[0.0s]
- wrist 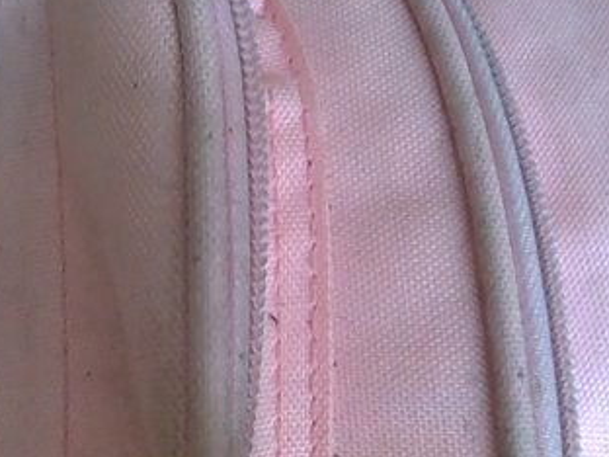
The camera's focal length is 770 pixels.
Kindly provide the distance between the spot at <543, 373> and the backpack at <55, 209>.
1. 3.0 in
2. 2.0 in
1. 3.0 in
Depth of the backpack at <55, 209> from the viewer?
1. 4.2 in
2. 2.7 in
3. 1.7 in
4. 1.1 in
1. 4.2 in
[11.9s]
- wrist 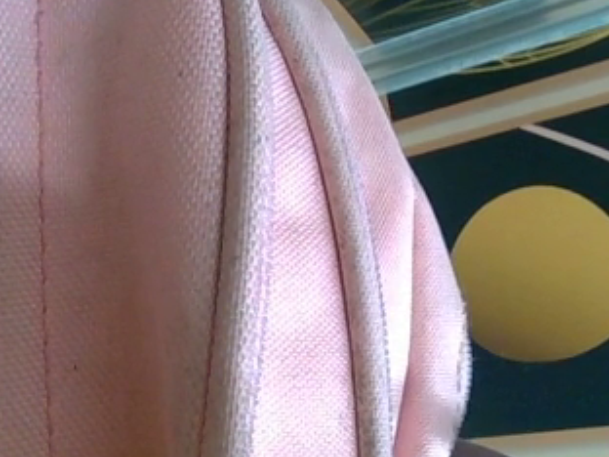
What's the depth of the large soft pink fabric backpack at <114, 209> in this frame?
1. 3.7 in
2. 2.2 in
1. 3.7 in
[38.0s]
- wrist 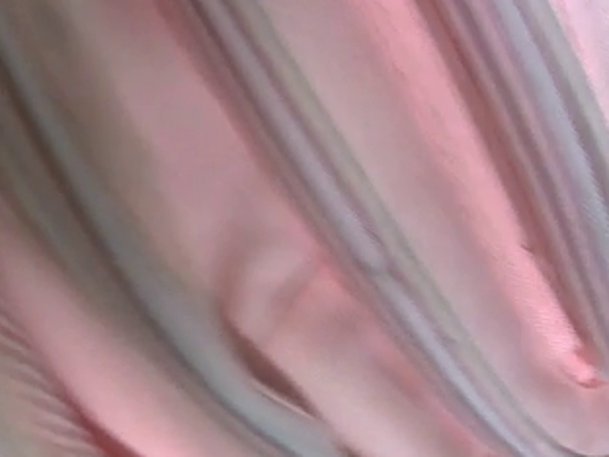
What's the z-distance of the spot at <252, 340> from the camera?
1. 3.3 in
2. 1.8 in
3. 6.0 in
3. 6.0 in
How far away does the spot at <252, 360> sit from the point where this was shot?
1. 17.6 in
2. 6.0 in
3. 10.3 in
2. 6.0 in
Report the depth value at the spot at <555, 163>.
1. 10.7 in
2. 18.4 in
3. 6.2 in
3. 6.2 in
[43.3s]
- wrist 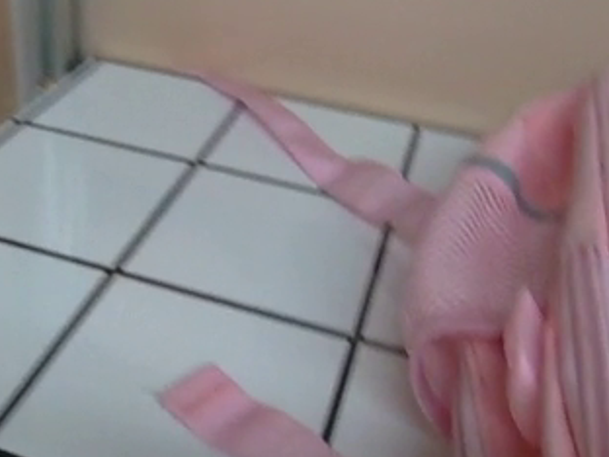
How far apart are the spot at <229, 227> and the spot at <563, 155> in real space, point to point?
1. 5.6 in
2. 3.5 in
1. 5.6 in
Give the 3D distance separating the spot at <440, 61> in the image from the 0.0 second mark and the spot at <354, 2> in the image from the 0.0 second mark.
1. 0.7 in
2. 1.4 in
1. 0.7 in
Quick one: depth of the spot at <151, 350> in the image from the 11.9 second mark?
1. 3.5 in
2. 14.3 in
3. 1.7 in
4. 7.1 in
1. 3.5 in
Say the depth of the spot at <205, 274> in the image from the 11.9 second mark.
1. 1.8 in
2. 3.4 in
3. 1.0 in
2. 3.4 in
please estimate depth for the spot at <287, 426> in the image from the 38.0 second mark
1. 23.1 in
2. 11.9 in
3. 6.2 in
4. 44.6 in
3. 6.2 in
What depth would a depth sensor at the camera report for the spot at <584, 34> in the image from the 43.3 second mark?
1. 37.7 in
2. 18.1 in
2. 18.1 in
